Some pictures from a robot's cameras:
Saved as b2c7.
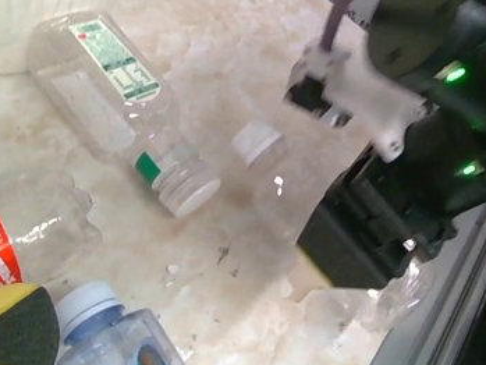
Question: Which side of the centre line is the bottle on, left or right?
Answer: left

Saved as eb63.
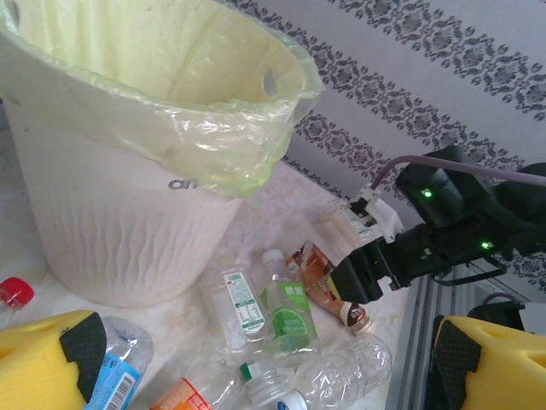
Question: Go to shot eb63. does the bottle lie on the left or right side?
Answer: left

